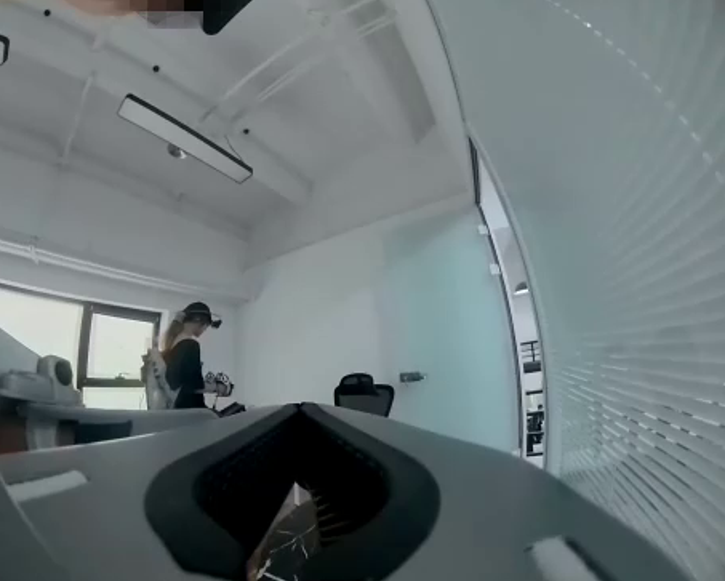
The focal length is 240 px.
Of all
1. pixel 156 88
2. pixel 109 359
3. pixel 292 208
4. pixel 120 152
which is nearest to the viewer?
pixel 156 88

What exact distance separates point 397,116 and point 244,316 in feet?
10.359

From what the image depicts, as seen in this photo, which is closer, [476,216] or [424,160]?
[476,216]

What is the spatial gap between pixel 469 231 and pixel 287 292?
208.1cm

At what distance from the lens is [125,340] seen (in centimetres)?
193.8

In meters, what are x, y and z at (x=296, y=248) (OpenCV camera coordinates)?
(-0.816, -0.531, 2.911)

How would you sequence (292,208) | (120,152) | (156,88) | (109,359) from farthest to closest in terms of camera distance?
(292,208) → (109,359) → (120,152) → (156,88)

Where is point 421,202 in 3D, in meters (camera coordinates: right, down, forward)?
(0.604, -0.860, 2.331)

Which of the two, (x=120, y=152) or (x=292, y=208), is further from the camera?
(x=292, y=208)

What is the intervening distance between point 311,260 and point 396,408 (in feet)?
5.978

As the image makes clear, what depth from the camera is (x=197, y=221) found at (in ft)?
8.670

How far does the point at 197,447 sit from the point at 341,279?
8.143ft

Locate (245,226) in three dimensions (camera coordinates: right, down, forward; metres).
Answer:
(-1.814, -1.027, 3.395)

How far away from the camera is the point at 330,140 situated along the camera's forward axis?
8.093ft

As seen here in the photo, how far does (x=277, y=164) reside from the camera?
2521 millimetres

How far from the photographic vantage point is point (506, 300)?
6.086 feet

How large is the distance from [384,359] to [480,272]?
3.612 ft

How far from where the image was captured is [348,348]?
233.0 centimetres

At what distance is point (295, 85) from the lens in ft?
5.748

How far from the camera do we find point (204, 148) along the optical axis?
147.3 cm

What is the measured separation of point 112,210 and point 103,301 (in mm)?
1034

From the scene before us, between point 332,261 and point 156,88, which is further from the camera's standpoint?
point 332,261

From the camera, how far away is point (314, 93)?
1.887 m
